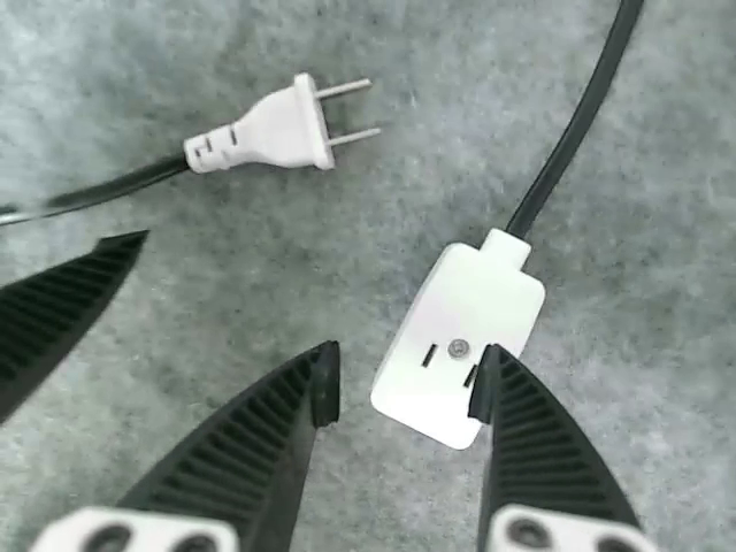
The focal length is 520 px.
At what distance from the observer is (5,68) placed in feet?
0.496

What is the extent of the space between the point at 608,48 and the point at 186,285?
0.444ft

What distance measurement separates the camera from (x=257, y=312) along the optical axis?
0.520 feet

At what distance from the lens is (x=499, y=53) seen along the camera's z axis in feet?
0.450

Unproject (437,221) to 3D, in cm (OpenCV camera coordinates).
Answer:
(1.6, -1.6, 14.7)

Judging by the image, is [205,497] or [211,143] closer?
[205,497]

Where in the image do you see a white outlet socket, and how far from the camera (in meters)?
(460, 338), 0.134 meters

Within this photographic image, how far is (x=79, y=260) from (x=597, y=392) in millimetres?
141

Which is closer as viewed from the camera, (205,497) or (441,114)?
(205,497)

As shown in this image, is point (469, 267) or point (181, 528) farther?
point (469, 267)

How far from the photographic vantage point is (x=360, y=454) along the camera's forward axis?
0.542 ft

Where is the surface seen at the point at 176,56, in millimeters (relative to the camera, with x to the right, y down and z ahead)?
(-57, -61, 146)

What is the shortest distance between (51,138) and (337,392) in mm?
116

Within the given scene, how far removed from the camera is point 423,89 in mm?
141

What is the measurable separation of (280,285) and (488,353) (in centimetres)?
6.7

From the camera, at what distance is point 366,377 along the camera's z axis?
159 millimetres

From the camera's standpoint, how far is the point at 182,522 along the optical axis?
0.235 feet

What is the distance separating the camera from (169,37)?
145 mm
